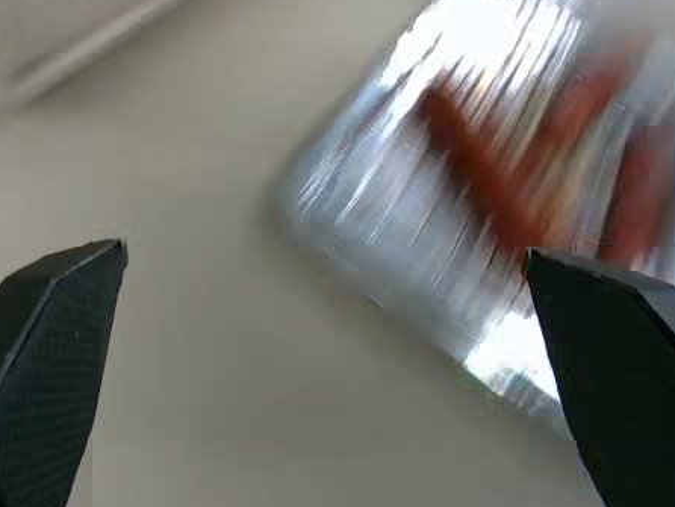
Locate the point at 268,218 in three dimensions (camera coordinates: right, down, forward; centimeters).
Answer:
(-2.3, -1.1, 19.5)

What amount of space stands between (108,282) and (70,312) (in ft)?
0.056

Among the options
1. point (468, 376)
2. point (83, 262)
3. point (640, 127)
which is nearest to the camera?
point (83, 262)

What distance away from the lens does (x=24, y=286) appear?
0.069 metres

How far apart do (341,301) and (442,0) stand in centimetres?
15.9

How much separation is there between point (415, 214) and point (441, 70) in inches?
2.90

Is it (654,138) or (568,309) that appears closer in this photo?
(568,309)

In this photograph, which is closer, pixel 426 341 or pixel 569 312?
pixel 569 312

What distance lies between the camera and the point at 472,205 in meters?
0.218

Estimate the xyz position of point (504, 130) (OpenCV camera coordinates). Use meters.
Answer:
(0.065, -0.048, 0.237)

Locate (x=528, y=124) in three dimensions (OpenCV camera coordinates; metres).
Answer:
(0.075, -0.051, 0.241)

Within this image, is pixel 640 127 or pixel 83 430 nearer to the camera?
pixel 83 430

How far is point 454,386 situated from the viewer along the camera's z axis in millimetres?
180

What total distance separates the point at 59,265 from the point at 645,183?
8.87 inches

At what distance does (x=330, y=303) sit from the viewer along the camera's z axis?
18.5 cm

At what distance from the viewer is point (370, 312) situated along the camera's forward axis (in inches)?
7.36

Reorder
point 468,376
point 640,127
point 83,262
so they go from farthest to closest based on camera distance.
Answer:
point 640,127 > point 468,376 > point 83,262

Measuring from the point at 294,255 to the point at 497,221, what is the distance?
0.076 meters

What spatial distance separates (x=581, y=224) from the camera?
0.729 ft

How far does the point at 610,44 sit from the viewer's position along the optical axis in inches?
10.78

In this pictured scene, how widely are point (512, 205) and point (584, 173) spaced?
0.120 ft

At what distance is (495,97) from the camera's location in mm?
245

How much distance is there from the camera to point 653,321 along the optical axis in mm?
72
